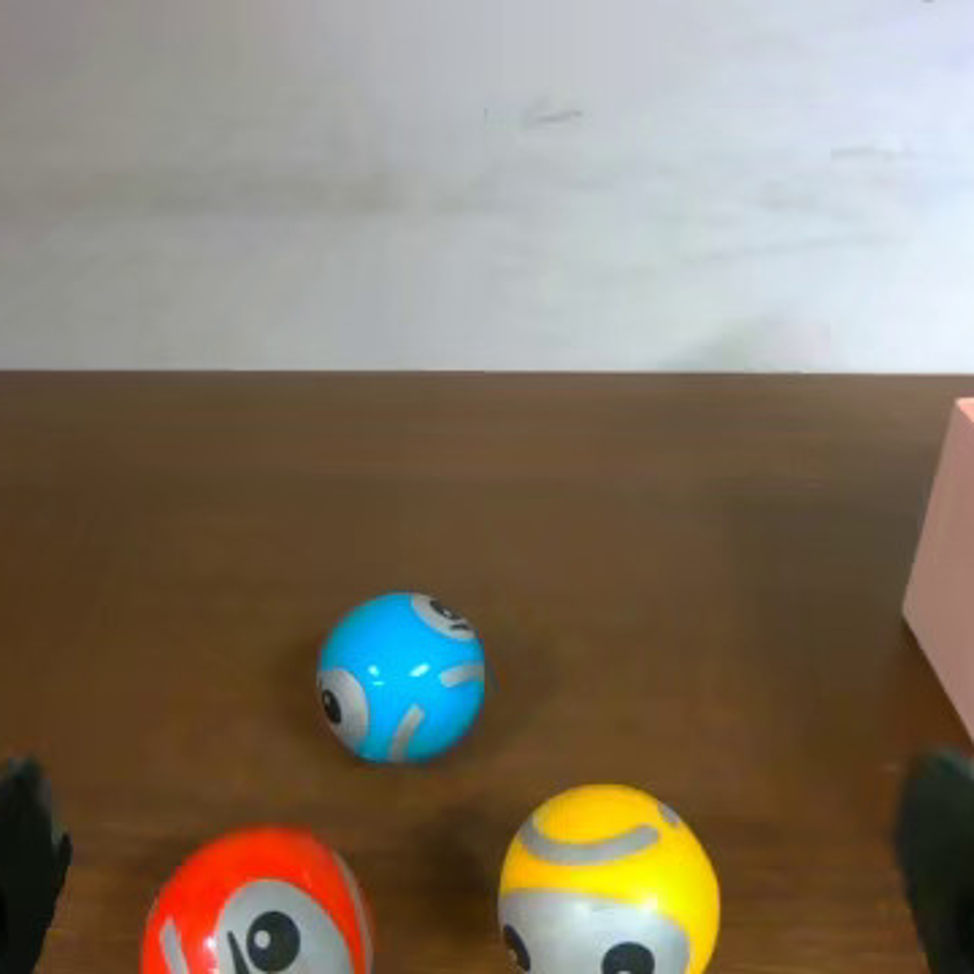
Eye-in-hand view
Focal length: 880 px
from the fingertips, is the yellow ball at pixel (607,894) under 10cm away
No
Distance from the jaw tips to the red ball at pixel (258,910) along the approach axis, in cm?
7.2cm
How far in front of the end effector tip, along its axis, is the blue ball at pixel (404,653), in cm?
16.9cm
Am I supposed to move up or down in my camera frame to point at the red ball at pixel (258,910)?
Down
How far should you strafe to line up with the red ball at pixel (258,910), in cm?
5.4cm to the left
